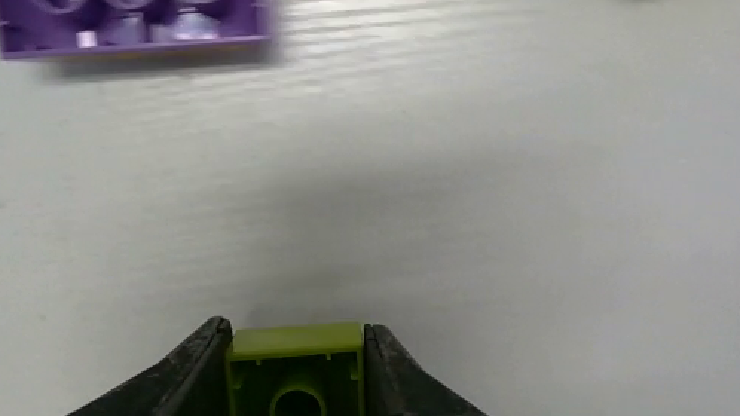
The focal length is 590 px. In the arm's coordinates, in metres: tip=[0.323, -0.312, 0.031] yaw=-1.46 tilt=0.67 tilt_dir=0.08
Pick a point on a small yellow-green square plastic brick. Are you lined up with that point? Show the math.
Small yellow-green square plastic brick: at (293, 376)
Where the gripper would land, going straight down: (299, 335)
Gap right in the picture ≈ 0.000 m
Gap up in the picture ≈ -0.003 m
Picture right, in the arm's axes = (cos(yaw), sin(yaw)) = (cos(-1.46), sin(-1.46)) = (0.111, -0.994)
Picture up, in the arm's axes = (-sin(yaw), cos(yaw)) = (0.994, 0.111)
Move = gap right × picture right + gap up × picture up = 0.000 × (0.111, -0.994) + (-0.003) × (0.994, 0.111) = (-0.003, 0.000) m
Target = tip + move = (0.323, -0.312) + (-0.003, 0.000) = (0.320, -0.312) m
Length of the move = √((-0.003)² + 0.000²) = 0.003 m
Lined up (within 0.02 m)? 0.003 < 0.02, so yes
